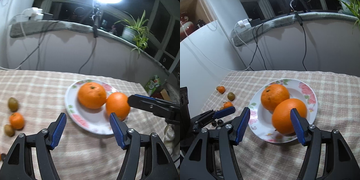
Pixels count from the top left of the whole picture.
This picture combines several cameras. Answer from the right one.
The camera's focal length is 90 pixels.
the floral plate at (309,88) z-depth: 20 centimeters.
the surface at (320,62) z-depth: 37 centimeters.
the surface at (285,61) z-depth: 47 centimeters.
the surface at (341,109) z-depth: 16 centimeters.
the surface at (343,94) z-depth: 18 centimeters.
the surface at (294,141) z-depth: 16 centimeters.
